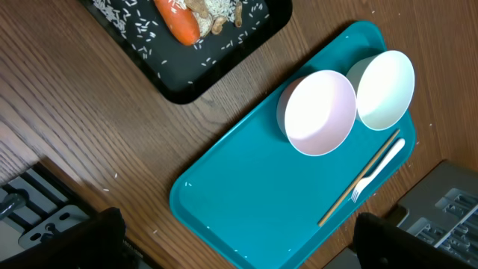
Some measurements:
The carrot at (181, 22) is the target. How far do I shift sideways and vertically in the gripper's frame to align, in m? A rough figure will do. 0.06 meters to the left and 0.07 meters up.
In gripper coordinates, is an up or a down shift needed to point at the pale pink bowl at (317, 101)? Down.
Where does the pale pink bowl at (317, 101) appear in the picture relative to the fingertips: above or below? Above.
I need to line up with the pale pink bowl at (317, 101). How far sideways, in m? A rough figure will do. 0.12 meters to the right.
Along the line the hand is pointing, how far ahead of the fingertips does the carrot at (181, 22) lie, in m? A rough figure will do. 0.21 meters.
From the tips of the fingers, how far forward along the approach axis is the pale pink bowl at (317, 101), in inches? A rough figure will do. 11 inches.
